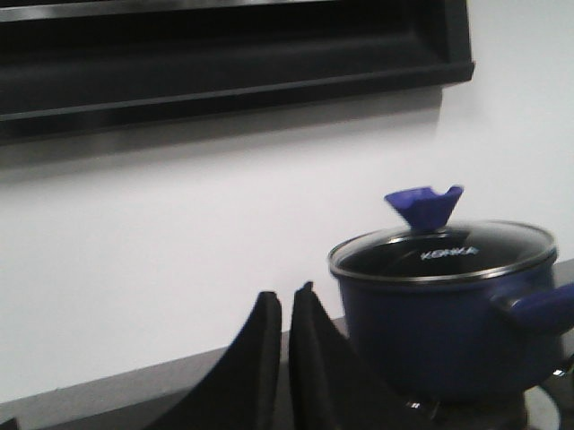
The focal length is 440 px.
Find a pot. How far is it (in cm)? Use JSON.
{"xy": [457, 313], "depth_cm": 27.2}
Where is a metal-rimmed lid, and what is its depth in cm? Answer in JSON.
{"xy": [459, 251], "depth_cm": 29.6}
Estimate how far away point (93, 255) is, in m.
0.548
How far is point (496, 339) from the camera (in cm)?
27.2
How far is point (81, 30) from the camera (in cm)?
48.7
